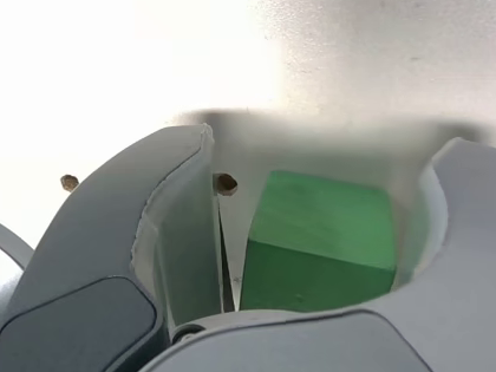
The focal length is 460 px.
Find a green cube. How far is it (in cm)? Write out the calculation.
Pixel: (321, 233)
Edges: (248, 239), (393, 245)
Size in pixels = sqrt((393 - 248)**2 + (245 - 239)**2) = 145 px
Actual size ~ 4.1 cm
Distance from the camera = focal length * actual size / size in pixels = 460 * 4.1 / 145 = 13.0 cm
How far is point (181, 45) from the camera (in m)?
0.146
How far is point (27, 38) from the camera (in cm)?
15.9
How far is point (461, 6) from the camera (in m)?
0.121
